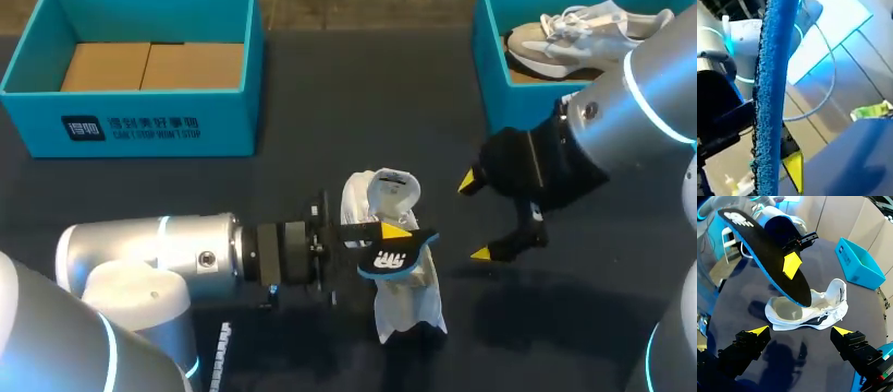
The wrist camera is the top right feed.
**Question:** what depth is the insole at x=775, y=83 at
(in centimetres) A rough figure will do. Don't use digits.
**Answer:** Five centimetres

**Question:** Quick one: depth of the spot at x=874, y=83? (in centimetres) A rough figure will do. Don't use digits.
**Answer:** Two hundred five centimetres

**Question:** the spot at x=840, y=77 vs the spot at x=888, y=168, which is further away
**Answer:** The spot at x=840, y=77

